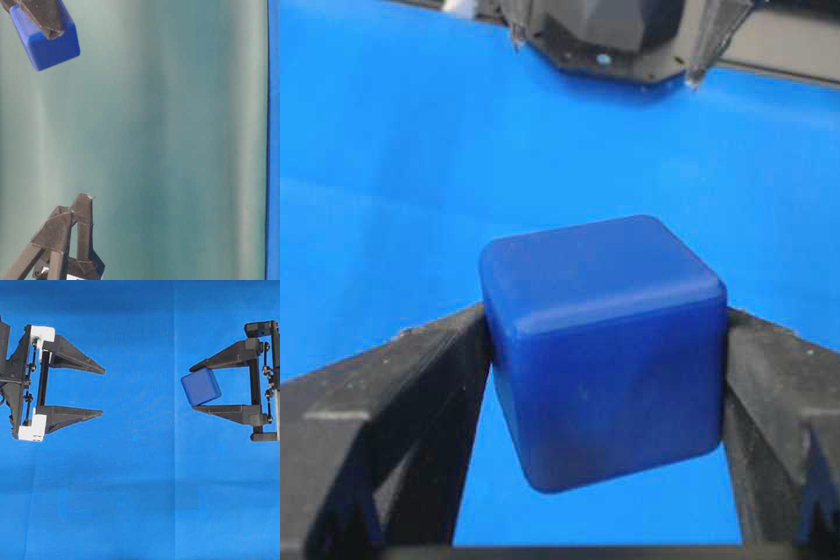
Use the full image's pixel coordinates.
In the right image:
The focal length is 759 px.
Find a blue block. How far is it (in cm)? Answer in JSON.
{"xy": [602, 345], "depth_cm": 13.3}
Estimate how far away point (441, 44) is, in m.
0.639
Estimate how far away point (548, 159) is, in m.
0.591
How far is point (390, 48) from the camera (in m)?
0.626
